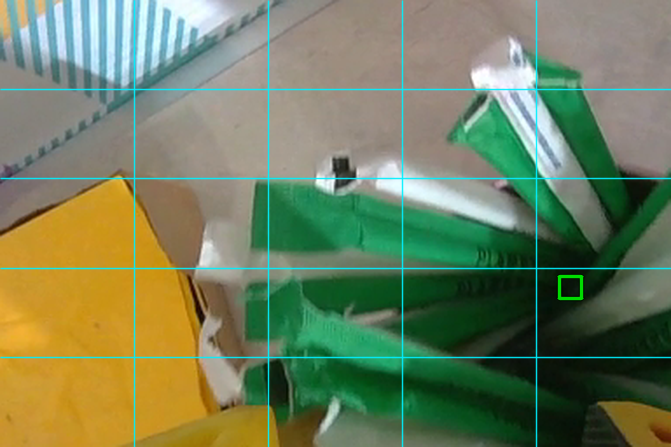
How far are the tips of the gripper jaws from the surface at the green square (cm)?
14.0 centimetres
